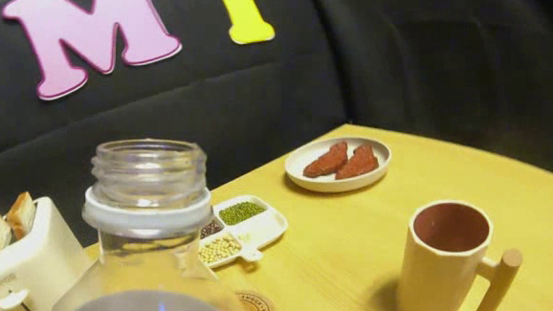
The surface at 30,55 or the white toaster @ 20,272: which one is farther away from the camera? The surface at 30,55.
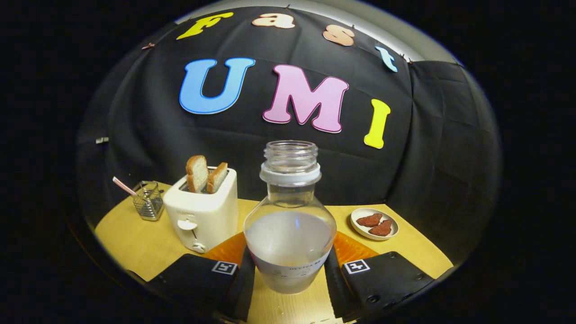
The glossy cream toaster @ 202,211 or the orange coaster @ 355,248: which one is farther away from the camera? The glossy cream toaster.
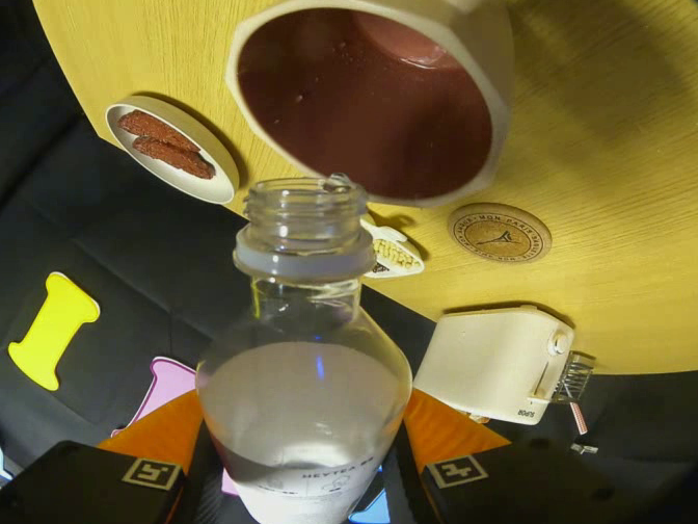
The white cup @ 399,81 or the surface at 556,206: which one is farther away from the camera? The surface at 556,206.
